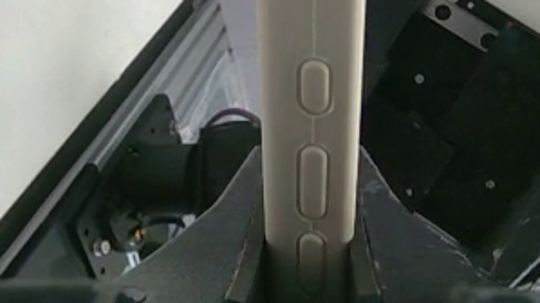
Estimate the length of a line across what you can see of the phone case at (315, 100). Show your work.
True size: about 1.2 cm
Edge pixels: (262, 99), (359, 102)
Size in the image = sqrt((359 - 262)^2 + (102 - 99)^2) = 97 px
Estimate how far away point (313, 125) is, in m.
0.09
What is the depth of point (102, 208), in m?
0.57
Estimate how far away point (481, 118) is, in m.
0.25
